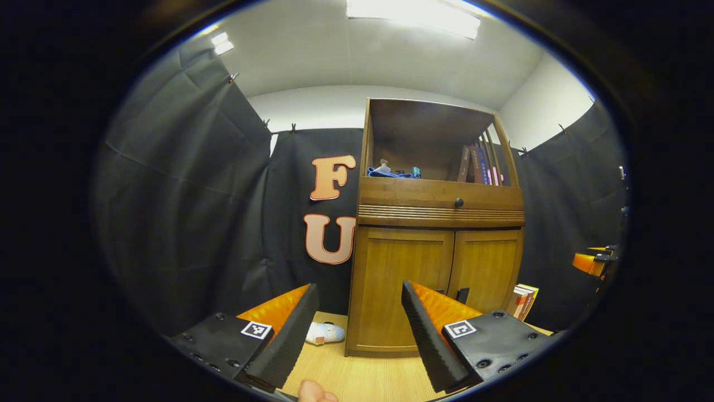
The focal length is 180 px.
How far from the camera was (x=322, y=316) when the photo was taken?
2.963 feet

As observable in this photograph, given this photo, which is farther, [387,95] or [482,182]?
[387,95]

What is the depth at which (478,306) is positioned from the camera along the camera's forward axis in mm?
390

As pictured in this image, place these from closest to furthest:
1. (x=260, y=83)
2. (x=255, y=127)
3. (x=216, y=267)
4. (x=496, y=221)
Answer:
(x=496, y=221) → (x=216, y=267) → (x=255, y=127) → (x=260, y=83)

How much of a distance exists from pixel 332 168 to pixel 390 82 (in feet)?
6.14

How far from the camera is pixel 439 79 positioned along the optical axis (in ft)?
5.26

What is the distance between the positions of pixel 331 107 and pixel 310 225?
5.147 feet

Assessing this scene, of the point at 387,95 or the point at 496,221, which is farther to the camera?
the point at 387,95

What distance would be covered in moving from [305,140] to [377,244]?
1.07 metres

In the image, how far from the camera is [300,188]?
1.09 metres

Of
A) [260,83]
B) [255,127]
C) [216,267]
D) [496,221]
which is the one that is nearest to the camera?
[496,221]

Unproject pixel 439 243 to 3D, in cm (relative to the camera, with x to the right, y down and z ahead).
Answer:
(23.9, 12.9, 46.5)

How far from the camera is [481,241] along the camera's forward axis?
44.2cm

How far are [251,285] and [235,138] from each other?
0.96 m

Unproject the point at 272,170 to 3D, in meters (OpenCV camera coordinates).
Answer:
(-0.597, -0.270, 1.144)

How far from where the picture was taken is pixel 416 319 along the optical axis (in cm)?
9.1

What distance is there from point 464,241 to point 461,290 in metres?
0.17

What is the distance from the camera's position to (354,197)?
1.02 meters

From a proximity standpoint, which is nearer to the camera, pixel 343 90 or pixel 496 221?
pixel 496 221

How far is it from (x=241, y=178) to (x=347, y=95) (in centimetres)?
181.9

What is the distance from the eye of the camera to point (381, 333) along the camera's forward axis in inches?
16.37

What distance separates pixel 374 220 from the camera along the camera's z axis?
48.8 cm

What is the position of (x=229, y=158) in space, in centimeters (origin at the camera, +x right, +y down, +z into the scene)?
(-67.4, -27.2, 74.2)
